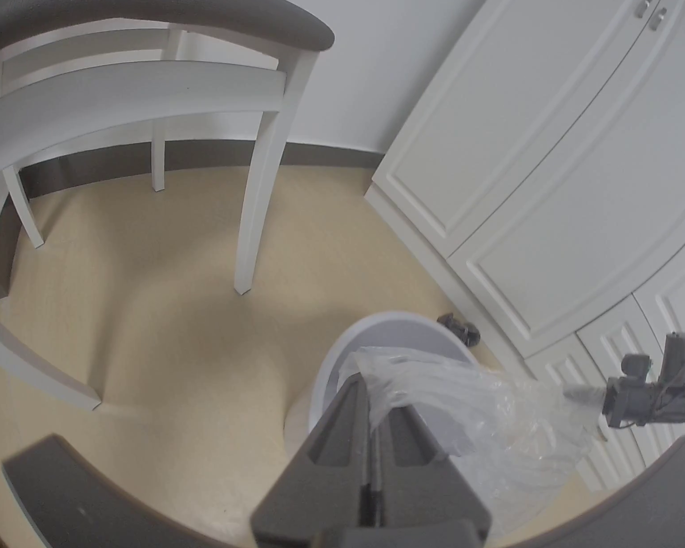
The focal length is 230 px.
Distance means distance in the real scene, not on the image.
distance between the point at column 361, row 83 and the point at column 292, row 178: 16.4 inches.
the point at column 292, row 178 minus the point at column 235, row 154 depth: 4.8 inches.
the point at column 215, row 432 observed depth: 11.4 inches.
nearer item, the point at column 465, row 72 vs the point at column 315, row 107: The point at column 465, row 72.
the point at column 474, row 278 observed depth: 24.2 inches.
the point at column 361, row 83 depth estimate: 25.3 inches.
